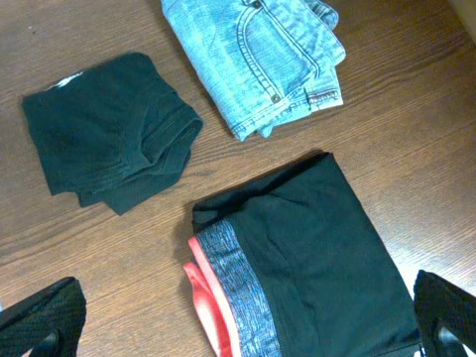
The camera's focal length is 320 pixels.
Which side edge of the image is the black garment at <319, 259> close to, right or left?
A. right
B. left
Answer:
A
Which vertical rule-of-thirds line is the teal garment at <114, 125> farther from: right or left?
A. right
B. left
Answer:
A
